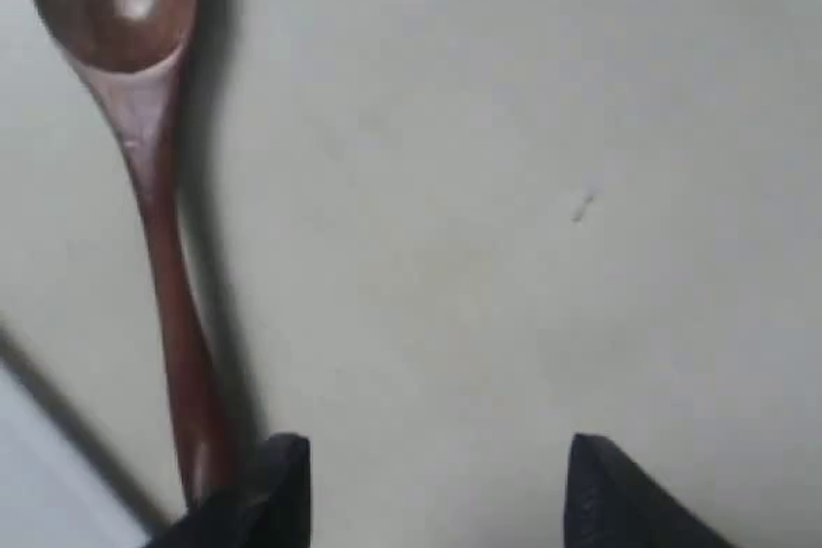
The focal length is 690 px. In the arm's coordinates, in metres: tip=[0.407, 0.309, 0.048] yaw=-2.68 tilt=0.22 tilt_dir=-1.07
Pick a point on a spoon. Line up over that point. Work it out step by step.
Spoon: pixel (122, 41)
Spot straight below the gripper: (441, 391)
Offset right in the image ~ -0.076 m
Offset up in the image ~ 0.083 m
Image right, in the arm's axes = (cos(yaw), sin(yaw)) = (cos(-2.68), sin(-2.68)) = (-0.895, -0.445)
Image up, in the arm's axes = (-sin(yaw), cos(yaw)) = (0.445, -0.895)
Move = offset right * image right + offset up * image up = -0.076 * (-0.895, -0.445) + 0.083 * (0.445, -0.895) = (0.105, -0.040) m
Target = tip + move = (0.407, 0.309) + (0.105, -0.040) = (0.512, 0.269) m
Length of the move = sqrt(0.105**2 + (-0.040)**2) = 0.112 m
Lined up already (within 0.02 m)? 0.112 >= 0.02, so no
